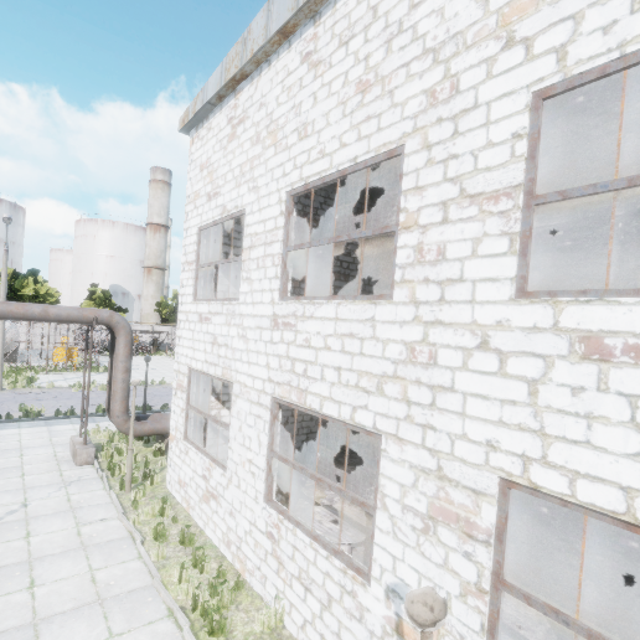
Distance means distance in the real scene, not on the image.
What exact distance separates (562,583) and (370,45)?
10760 mm

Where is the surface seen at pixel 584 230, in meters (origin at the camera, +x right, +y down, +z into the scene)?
(7.74, -2.61, 12.23)

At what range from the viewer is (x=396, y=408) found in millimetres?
5321

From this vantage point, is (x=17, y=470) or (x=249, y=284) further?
(x=17, y=470)

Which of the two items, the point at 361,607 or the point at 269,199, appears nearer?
the point at 361,607

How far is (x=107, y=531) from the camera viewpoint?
918 centimetres

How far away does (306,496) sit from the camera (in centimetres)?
1129

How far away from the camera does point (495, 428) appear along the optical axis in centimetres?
429

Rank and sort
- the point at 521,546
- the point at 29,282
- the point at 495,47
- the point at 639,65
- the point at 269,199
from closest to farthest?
the point at 639,65 → the point at 495,47 → the point at 269,199 → the point at 521,546 → the point at 29,282

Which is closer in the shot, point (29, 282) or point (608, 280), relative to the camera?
point (608, 280)

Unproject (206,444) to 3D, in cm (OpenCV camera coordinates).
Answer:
(-368, 404, 1248)

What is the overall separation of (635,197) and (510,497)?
36.0 feet

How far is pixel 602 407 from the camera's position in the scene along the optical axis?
11.8ft

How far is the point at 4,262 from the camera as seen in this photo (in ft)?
75.5

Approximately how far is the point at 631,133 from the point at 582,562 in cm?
1140

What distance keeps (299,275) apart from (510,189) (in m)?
10.6

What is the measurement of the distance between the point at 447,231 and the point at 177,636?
7587mm

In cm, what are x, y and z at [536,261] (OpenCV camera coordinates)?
(688, -186, 1320)

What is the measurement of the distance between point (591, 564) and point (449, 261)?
890cm

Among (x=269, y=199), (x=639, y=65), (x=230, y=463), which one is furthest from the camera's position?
(x=230, y=463)

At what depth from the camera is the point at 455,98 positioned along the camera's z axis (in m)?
4.99

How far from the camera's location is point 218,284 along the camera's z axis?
12593 millimetres

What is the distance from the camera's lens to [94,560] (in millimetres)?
8066
